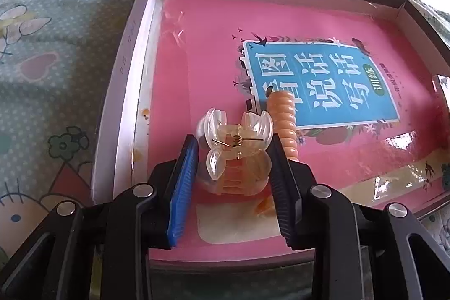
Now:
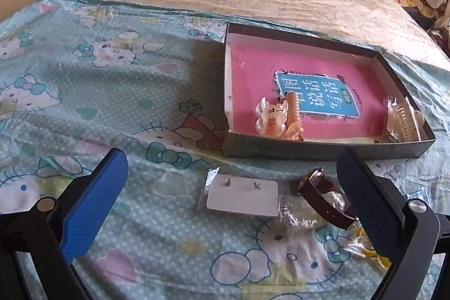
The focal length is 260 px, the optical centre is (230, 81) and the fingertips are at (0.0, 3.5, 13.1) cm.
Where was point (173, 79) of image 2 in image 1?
[40, 87]
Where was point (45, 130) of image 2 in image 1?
out of view
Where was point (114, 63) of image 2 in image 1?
out of view
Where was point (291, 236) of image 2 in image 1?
out of view
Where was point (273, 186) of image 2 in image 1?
out of view
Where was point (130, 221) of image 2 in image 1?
out of view
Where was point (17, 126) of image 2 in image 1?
out of view
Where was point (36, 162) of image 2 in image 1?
out of view
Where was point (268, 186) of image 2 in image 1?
out of view
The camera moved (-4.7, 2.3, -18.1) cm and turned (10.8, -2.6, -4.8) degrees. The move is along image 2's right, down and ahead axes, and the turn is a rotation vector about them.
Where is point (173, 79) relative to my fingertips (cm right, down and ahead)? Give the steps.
Match in image 1: (40, 87)
Lens distortion: too large to triangulate
Depth by eye ≈ 32.1 cm
Right of the camera ≈ -7.2 cm
Down from the camera ≈ -0.3 cm
From the fingertips = (right, down, depth) - fingertips = (-7.2, -0.3, 32.1) - (0.0, 3.5, 13.1) = (-7.2, -3.8, 19.0) cm
Between the fingers? no
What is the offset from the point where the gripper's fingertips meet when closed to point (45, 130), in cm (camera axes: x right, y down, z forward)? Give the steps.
Match in image 1: out of view, so can't triangulate
Depth by eye ≈ 22.2 cm
Right of the camera ≈ -19.9 cm
Down from the camera ≈ 5.3 cm
From the fingertips = (right, down, depth) - fingertips = (-19.9, 5.3, 22.2) - (0.0, 3.5, 13.1) = (-19.9, 1.8, 9.1) cm
Between the fingers? no
